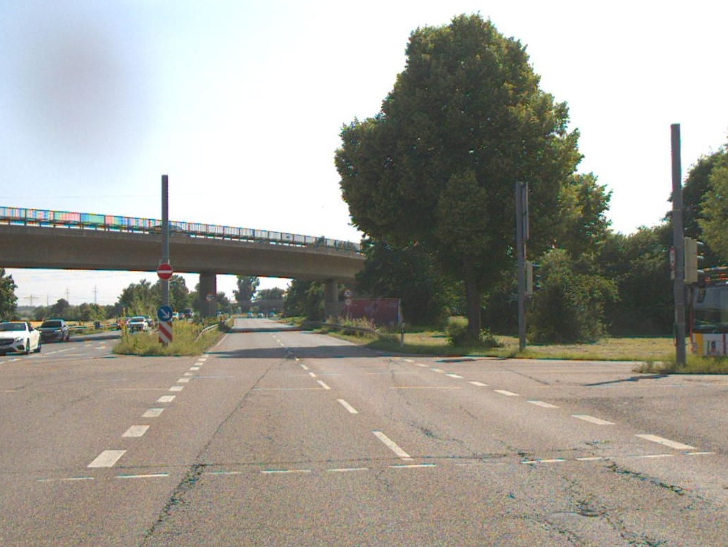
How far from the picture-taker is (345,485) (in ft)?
33.2

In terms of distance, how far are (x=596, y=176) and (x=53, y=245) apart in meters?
38.7

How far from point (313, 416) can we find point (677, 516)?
8.90 m

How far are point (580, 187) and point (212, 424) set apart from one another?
130 feet

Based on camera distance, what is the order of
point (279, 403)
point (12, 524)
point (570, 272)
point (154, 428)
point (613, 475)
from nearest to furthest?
point (12, 524) < point (613, 475) < point (154, 428) < point (279, 403) < point (570, 272)

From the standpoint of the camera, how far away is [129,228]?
77.8 metres

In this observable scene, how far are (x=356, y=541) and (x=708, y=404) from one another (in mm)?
13452

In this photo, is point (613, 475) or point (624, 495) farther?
point (613, 475)

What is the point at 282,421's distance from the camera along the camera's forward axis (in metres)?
16.2

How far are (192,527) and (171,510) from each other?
689 mm

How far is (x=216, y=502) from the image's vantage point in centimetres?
914

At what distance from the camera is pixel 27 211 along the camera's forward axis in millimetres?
69072

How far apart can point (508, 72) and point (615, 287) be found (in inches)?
728

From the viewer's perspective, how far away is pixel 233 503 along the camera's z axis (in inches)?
364

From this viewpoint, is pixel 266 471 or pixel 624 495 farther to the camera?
pixel 266 471

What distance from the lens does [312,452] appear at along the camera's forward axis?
41.3 ft

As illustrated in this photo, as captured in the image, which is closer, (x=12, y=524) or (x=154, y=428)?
(x=12, y=524)

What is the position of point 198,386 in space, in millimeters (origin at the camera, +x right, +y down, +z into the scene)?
(-3590, 2340, 24319)

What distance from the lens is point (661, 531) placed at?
8.23 metres

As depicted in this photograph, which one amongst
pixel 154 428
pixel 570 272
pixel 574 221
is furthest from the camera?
pixel 570 272

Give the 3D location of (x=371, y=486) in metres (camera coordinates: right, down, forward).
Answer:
(0.07, 1.84, 10.23)

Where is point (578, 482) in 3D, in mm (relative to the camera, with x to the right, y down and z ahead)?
(1978, 1836, 10541)

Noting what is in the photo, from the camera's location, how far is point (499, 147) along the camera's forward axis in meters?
52.2
